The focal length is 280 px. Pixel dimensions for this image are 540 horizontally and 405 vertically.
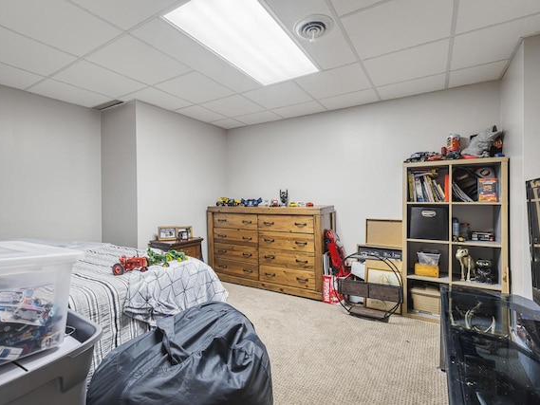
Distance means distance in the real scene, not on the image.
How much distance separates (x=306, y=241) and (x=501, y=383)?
2.45 m

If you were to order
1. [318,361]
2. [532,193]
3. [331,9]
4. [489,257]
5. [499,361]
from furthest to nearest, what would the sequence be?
[489,257], [318,361], [331,9], [532,193], [499,361]

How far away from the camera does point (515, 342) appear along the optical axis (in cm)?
124

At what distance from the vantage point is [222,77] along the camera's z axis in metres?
2.63

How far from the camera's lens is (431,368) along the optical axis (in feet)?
6.46

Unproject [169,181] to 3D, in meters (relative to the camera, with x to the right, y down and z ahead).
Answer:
(-1.33, -0.28, 3.64)

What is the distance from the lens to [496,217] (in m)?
2.72

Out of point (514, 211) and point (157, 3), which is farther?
point (514, 211)

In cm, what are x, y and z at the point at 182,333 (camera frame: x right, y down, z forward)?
(-40, 60, 126)

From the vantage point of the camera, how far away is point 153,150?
3.42 m

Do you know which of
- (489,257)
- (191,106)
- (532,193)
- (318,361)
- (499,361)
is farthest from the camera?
(191,106)

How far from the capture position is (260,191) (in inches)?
171

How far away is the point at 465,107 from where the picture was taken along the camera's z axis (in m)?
2.95

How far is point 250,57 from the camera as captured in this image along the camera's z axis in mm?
2340

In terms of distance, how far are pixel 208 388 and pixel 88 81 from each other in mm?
2939

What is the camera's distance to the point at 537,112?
1995mm

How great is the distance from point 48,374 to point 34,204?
3.16 metres

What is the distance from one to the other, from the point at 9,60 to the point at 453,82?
13.3 feet

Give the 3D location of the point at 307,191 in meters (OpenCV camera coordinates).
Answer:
(0.52, -0.16, 3.94)

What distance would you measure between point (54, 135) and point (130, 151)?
832mm

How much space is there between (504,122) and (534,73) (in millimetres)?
701

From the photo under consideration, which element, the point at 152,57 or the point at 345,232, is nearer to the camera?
the point at 152,57

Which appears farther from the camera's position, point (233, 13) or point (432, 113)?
point (432, 113)
